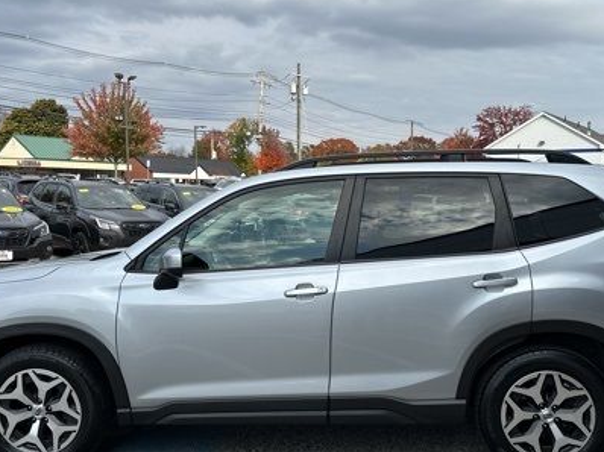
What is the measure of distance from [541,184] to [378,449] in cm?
185

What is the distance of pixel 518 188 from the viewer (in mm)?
4171

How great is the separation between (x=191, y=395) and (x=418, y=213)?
1.58 metres

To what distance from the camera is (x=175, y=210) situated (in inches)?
808

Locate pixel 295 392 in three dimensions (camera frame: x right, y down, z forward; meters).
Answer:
(-0.04, 0.89, 4.00)

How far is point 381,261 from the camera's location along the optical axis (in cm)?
404

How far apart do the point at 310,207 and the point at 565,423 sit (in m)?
1.82

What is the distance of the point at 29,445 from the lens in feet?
14.0

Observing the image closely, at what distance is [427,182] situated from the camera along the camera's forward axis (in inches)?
166

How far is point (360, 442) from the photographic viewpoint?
4.66 metres

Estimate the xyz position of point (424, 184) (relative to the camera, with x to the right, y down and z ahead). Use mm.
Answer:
(684, -233, 4213)

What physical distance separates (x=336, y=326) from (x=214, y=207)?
0.97 metres

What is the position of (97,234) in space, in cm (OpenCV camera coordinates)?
(-381, 16, 1440)

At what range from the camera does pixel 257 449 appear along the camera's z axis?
15.0ft

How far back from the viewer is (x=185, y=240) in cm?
428

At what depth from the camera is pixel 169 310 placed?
4050 mm

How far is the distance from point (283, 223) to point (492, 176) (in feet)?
3.94

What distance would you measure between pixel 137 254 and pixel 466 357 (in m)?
1.89
